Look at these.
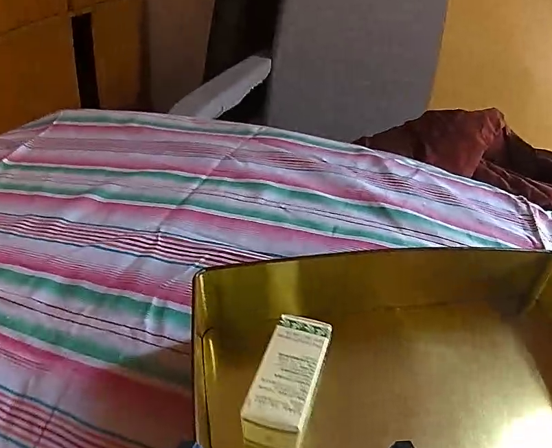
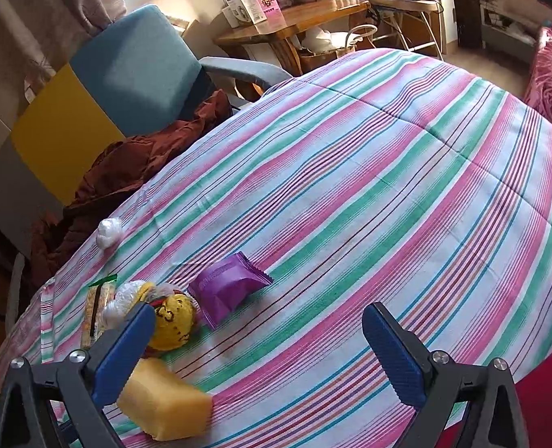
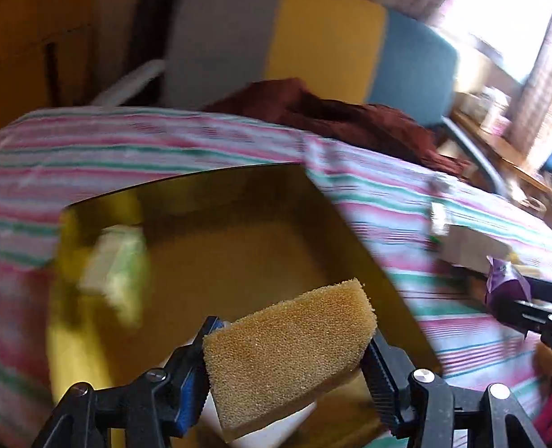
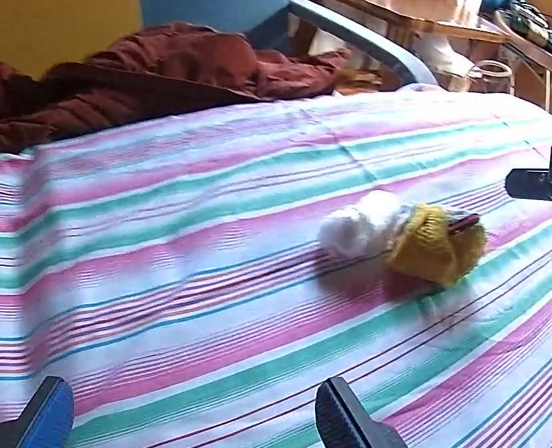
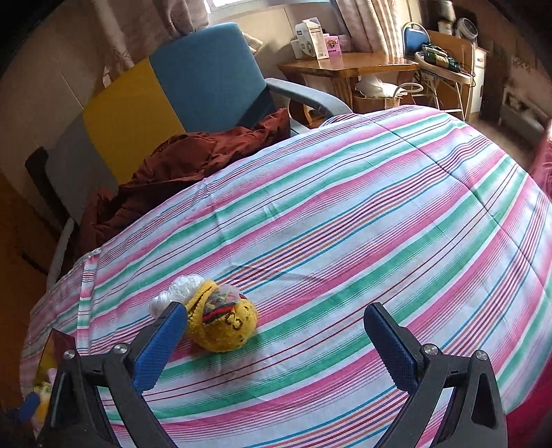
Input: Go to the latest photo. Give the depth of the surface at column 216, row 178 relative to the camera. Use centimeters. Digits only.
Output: 33.6
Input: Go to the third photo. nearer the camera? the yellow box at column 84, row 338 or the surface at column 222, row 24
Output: yellow box at column 84, row 338
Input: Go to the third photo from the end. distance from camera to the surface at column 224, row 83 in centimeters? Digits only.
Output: 87.7
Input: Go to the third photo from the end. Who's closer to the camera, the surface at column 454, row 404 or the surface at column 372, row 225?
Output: surface at column 454, row 404
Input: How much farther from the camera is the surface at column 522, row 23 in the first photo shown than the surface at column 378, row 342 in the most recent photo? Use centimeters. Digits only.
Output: 68.3
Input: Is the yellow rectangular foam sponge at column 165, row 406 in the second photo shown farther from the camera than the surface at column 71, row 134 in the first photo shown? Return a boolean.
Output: False
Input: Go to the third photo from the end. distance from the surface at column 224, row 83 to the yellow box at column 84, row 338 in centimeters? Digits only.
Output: 91.4
